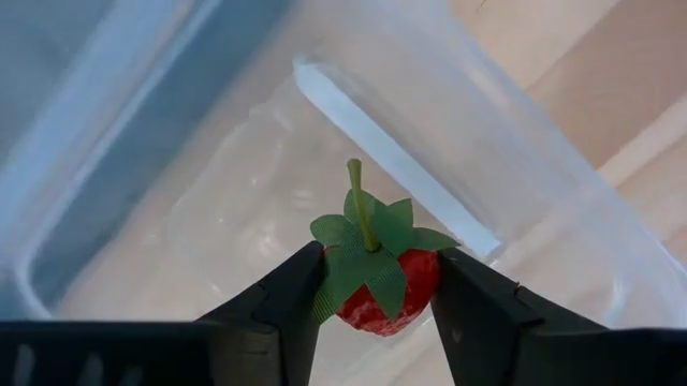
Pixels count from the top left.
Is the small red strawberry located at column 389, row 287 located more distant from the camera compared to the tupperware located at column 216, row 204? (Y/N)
N
